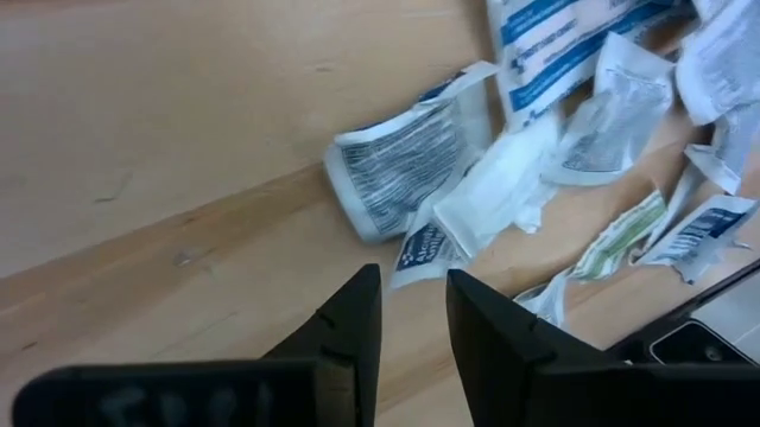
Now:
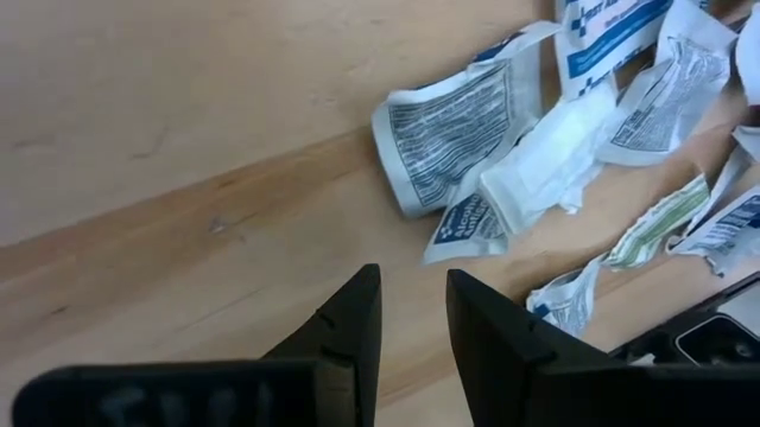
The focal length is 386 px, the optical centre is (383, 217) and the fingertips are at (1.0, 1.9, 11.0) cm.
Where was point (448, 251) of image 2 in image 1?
[412, 275]
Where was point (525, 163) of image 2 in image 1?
[475, 191]
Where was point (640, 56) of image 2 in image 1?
[582, 87]
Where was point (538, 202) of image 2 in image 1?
[492, 226]
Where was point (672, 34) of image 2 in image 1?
[610, 67]
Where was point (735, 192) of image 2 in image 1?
[691, 205]
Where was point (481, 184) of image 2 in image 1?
[433, 213]
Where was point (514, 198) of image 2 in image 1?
[466, 224]
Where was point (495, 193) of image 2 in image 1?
[447, 222]
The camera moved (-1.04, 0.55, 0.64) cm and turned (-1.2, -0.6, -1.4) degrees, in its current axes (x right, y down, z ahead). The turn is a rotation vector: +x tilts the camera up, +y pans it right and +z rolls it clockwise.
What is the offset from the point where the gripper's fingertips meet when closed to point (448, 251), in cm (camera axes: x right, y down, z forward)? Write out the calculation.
Same point in image 1: (412, 275)
Lens distortion: small
With the camera's turn undone = (412, 275) rotated by (1.2, 0.6, 1.4) degrees = (415, 268)
Shift in x = 415 - 448 = -33 px
Pixels from centre = 415 - 383 = 32 px
Depth = (focal length * move right - pixels from centre * move ahead) / shift = (386 * (-1.04) - 32 * 0.64) / (-33) = (-401.44 - 20.48) / (-33) = -421.92 / (-33) = 12.8 cm
Right of the camera = (x - centre x) * depth / focal length = (448 - 383) * 12.8 / 386 = 2.2 cm
Down from the camera = (y - centre y) * depth / focal length = (251 - 217) * 12.8 / 386 = 1.1 cm
Offset = (right, down, depth) - fingertips = (2.2, 1.1, 12.8) - (1.0, 1.9, 11.0) = (1.2, -0.8, 1.8) cm
Is that point where the fingertips would close? no
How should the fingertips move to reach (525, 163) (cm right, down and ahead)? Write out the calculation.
Same point in image 1: (475, 191)
Lens distortion: small
With the camera's turn undone = (475, 191) rotated by (1.2, 0.6, 1.4) degrees = (480, 185)
Shift in x = 480 - 525 = -45 px
Pixels from centre = 480 - 383 = 97 px
Depth = (focal length * move right - pixels from centre * move ahead) / shift = (386 * (-1.04) - 97 * 0.64) / (-45) = (-401.44 - 62.08) / (-45) = -463.52 / (-45) = 10.3 cm
Right of the camera = (x - centre x) * depth / focal length = (525 - 383) * 10.3 / 386 = 3.8 cm
Down from the camera = (y - centre y) * depth / focal length = (163 - 217) * 10.3 / 386 = -1.4 cm
Offset = (right, down, depth) - fingertips = (3.8, -1.4, 10.3) - (1.0, 1.9, 11.0) = (2.8, -3.3, -0.7) cm
Is that point where the fingertips would close? no
